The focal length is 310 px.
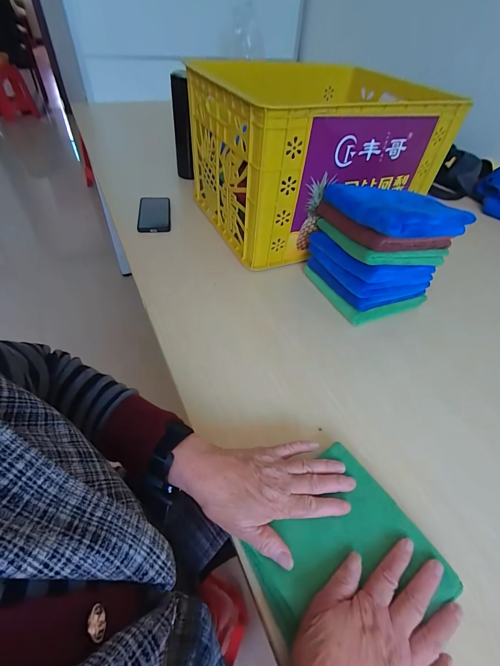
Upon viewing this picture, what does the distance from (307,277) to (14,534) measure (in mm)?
596

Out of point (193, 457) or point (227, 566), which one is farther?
point (227, 566)

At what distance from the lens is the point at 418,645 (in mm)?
252

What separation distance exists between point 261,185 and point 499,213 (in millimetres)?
911

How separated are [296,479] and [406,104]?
666 mm

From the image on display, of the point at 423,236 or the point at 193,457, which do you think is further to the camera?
the point at 423,236

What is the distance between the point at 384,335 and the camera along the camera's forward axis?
0.526 metres

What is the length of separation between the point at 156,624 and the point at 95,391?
218 millimetres

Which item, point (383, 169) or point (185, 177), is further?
point (185, 177)

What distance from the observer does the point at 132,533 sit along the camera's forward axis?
0.643 feet

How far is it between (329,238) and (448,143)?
399 millimetres

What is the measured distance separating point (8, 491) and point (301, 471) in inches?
10.29

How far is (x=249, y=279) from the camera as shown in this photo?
62.8 centimetres

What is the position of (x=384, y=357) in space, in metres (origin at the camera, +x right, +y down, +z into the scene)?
(0.216, 0.039, 0.500)

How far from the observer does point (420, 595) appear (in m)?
0.273

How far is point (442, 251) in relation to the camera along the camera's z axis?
54.9 centimetres

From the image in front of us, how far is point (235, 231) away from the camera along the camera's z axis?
2.300 ft

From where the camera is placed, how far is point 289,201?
1.916 ft

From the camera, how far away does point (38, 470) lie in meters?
0.179

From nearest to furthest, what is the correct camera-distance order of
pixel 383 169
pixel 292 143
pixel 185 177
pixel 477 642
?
pixel 477 642 → pixel 292 143 → pixel 383 169 → pixel 185 177

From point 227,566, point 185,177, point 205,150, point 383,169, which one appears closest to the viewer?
point 383,169

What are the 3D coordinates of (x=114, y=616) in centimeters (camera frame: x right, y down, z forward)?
(-7.8, 16.4, 18.1)

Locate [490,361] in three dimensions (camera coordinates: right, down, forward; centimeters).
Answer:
(35.9, 4.2, 46.5)
